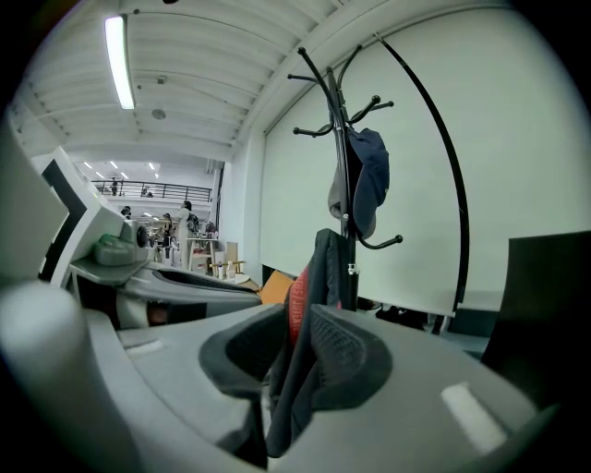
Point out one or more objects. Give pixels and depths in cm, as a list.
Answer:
- cloth (320, 263): 19.4 cm
- pole (340, 157): 32.1 cm

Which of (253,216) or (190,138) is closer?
(253,216)

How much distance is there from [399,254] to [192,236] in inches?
130.26

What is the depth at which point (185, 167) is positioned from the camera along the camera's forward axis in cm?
520.0

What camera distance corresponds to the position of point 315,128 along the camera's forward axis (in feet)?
3.145

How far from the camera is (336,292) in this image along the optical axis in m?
0.181

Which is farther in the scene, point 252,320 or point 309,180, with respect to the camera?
point 309,180

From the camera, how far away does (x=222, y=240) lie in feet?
9.219

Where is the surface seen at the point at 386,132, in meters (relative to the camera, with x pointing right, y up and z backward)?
(0.456, 0.521, -0.542)

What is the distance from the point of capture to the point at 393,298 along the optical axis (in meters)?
0.521

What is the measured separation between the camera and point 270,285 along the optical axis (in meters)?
0.864

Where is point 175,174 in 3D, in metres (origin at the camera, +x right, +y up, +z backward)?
(-5.677, 2.857, -5.025)

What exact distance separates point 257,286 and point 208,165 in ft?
22.724

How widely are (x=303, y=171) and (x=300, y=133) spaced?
736mm

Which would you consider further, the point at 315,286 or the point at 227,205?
the point at 227,205

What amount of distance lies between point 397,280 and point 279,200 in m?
1.161

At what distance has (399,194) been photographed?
0.525 metres

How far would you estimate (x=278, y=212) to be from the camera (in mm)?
1341
